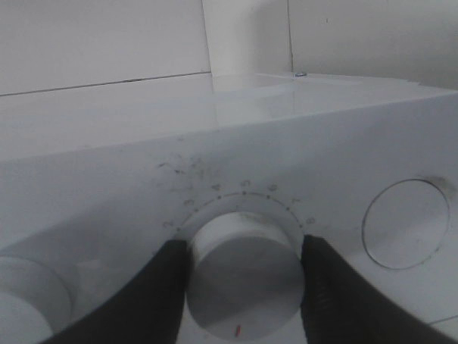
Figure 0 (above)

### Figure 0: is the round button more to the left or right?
right

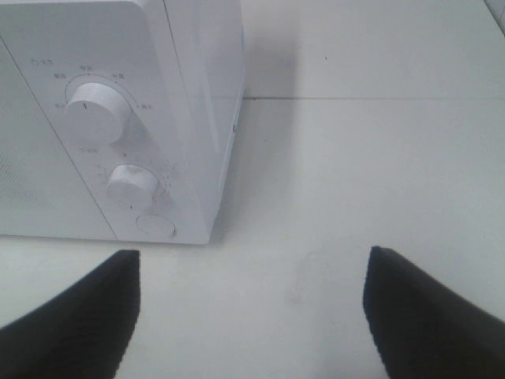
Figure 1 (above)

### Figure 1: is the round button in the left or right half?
left

